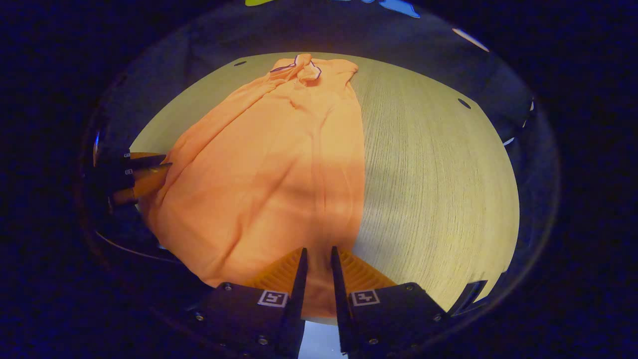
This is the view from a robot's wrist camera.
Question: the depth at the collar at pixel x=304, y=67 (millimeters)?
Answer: 267 millimeters

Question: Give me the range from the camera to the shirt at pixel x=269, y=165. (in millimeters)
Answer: 162 millimeters

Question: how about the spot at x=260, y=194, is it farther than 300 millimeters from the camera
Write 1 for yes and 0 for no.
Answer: 0

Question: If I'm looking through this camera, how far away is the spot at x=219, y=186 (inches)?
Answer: 5.9 inches

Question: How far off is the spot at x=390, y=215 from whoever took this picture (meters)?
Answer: 0.143 meters

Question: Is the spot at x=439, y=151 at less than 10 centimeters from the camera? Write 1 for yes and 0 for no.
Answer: 0

